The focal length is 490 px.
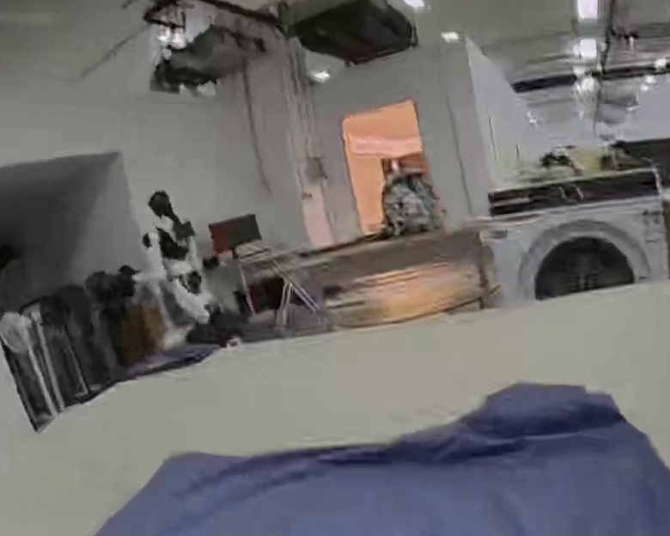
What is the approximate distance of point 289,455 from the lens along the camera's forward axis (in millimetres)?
607

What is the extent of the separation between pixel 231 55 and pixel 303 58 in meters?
1.28

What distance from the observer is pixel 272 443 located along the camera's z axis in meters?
0.69

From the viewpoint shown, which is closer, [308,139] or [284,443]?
[284,443]

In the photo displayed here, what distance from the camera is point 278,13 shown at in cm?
612.9

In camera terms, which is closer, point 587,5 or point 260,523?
point 260,523

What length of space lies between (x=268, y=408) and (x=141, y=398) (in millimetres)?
511

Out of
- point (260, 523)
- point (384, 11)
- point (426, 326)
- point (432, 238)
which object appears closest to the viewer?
point (260, 523)

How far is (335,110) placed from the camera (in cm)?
715.5

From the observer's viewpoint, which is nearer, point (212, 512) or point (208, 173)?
point (212, 512)

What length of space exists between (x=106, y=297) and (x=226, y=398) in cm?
470.1

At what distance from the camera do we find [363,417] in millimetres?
687

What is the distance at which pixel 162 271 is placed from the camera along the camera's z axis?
425.0 centimetres

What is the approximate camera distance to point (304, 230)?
6.78 metres

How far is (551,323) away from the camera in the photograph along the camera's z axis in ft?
2.91

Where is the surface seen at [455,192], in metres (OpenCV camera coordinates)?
(1.587, -1.050, 6.555)

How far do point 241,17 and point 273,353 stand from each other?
6.03 metres

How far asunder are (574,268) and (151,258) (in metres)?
3.61

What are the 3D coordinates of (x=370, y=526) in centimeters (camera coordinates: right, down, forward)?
(2.2, 23.8, 41.6)

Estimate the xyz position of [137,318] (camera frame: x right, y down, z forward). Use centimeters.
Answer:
(-217.4, 43.2, 517.9)

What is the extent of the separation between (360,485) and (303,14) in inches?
236.58

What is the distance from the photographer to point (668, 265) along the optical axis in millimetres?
1352

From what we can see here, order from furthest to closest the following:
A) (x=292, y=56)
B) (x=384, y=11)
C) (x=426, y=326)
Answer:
(x=292, y=56)
(x=384, y=11)
(x=426, y=326)
